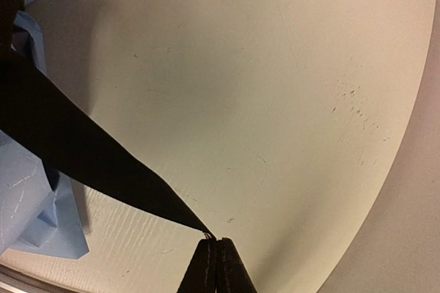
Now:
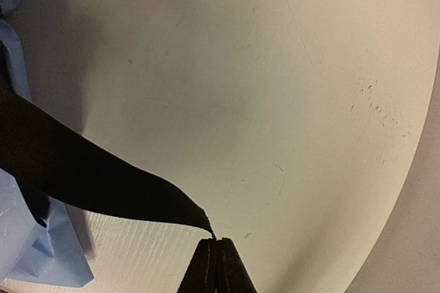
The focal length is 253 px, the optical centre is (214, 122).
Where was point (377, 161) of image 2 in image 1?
[356, 161]
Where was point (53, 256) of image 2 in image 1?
[56, 226]
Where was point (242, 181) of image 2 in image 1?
[228, 169]
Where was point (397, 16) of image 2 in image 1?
[385, 27]
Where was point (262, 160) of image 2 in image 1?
[247, 151]
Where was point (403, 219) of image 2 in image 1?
[381, 219]
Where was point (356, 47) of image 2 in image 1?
[342, 54]
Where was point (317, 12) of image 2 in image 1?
[307, 20]
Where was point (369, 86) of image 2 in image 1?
[352, 91]
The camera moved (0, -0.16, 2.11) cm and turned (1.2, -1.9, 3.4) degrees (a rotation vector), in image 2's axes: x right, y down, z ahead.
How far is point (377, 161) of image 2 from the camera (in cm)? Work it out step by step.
Match in image 1: (356, 161)
Lens distortion: too large to triangulate
Estimated depth ≈ 24.0 cm
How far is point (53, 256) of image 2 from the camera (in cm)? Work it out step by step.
Match in image 1: (56, 226)
Lens distortion: too large to triangulate
Estimated depth ≈ 10.8 cm
